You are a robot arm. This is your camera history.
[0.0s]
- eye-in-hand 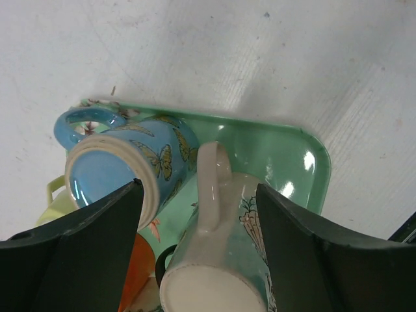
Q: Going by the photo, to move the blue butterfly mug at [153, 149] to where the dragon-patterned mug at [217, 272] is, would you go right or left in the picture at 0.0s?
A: right
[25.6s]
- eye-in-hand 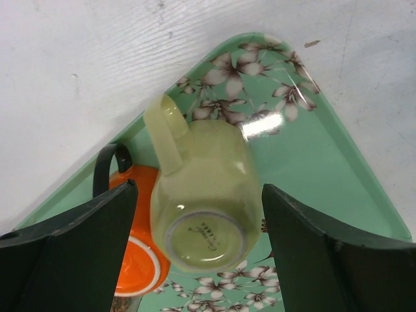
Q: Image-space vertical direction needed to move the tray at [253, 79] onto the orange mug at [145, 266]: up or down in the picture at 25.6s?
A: down
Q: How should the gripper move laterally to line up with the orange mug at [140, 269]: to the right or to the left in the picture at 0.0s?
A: left
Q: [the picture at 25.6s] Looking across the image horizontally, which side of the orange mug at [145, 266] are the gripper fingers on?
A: right
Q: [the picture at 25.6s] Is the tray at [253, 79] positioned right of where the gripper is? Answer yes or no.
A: Yes.
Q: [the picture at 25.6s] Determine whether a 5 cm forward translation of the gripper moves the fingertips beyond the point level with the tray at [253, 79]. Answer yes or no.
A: No.
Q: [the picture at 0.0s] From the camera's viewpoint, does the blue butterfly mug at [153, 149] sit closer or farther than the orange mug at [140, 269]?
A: closer
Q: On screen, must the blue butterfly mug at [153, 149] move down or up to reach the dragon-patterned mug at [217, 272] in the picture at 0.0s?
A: down
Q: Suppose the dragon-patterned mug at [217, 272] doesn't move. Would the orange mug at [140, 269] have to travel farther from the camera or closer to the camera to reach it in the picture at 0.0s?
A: closer
